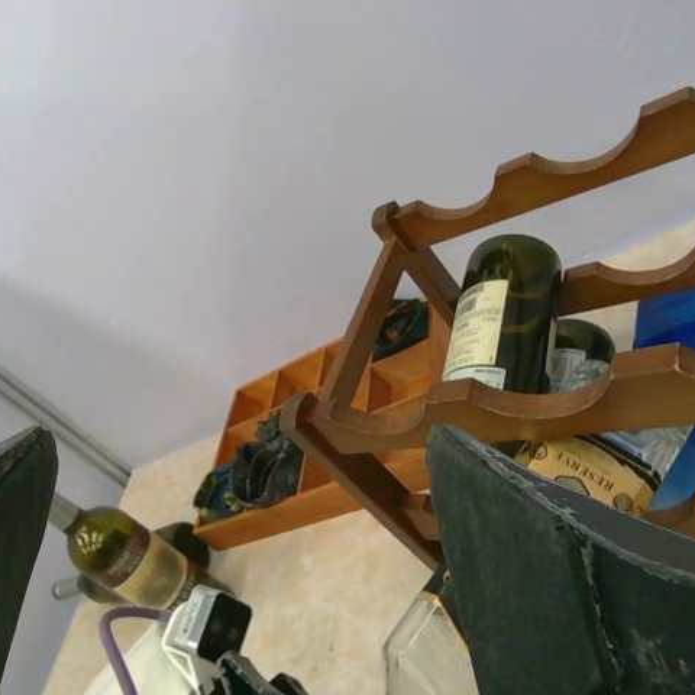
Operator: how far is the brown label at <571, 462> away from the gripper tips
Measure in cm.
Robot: It measures 23.9 centimetres.
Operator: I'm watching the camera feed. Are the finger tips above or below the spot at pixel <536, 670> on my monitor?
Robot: The finger tips appear above the spot at pixel <536, 670> in the frame.
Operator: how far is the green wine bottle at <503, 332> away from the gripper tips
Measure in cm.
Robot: It measures 34.8 centimetres.
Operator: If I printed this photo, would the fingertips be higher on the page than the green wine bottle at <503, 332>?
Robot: No.
